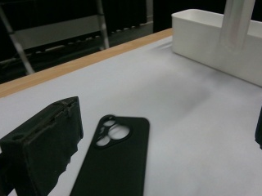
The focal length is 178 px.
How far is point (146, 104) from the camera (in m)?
0.31
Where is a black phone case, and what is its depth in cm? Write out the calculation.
Pixel: (114, 163)
Endpoints: (86, 154), (145, 160)
Span in the image = √((145 − 86)² + (160 − 154)²) = 59 px
Physical span ≈ 7.5 cm
Depth = focal length × physical span ÷ span in the image = 178 × 7.5 ÷ 59 = 22.6 cm
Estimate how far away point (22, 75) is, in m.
1.56
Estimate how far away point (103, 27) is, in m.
1.74
